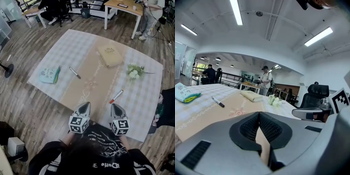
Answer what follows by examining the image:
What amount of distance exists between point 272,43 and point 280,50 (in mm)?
614

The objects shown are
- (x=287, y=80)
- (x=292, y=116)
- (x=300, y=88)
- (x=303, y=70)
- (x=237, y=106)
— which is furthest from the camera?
(x=287, y=80)

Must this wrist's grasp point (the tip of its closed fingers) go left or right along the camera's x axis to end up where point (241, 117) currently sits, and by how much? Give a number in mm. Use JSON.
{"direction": "left", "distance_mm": 33}

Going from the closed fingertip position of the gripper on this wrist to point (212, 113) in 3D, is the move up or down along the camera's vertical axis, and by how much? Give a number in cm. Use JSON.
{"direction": "down", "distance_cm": 7.3}

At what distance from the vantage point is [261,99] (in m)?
0.578

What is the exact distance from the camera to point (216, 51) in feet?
6.713

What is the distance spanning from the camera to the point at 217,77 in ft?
5.716

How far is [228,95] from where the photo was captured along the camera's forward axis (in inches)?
17.15

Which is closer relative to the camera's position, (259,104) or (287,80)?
(259,104)

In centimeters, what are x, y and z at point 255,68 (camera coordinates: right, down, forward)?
(-67.4, -191.3, 487.8)

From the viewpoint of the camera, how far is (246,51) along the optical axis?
234.6cm

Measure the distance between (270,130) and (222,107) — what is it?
296 millimetres

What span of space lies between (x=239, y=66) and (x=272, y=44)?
3.605m

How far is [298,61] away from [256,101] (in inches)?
144.98

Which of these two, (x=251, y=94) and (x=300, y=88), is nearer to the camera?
(x=251, y=94)

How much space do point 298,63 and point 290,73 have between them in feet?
5.480

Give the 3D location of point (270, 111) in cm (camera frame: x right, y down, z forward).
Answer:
(6.4, 18.5, 38.3)

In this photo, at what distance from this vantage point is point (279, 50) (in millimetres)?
2530

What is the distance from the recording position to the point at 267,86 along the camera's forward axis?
7.521ft

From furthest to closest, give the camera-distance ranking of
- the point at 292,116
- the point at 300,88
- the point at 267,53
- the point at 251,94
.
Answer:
the point at 300,88 → the point at 267,53 → the point at 251,94 → the point at 292,116

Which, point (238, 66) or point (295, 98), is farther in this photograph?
point (238, 66)

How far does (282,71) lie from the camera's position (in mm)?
5384

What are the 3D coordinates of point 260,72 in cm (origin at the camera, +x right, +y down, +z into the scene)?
(-21.0, -148.1, 501.3)

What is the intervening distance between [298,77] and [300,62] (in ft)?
3.684

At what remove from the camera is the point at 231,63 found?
4422 millimetres

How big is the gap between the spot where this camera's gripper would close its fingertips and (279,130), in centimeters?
6.2

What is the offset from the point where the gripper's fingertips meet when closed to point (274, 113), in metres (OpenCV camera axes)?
(0.098, 0.143, 0.256)
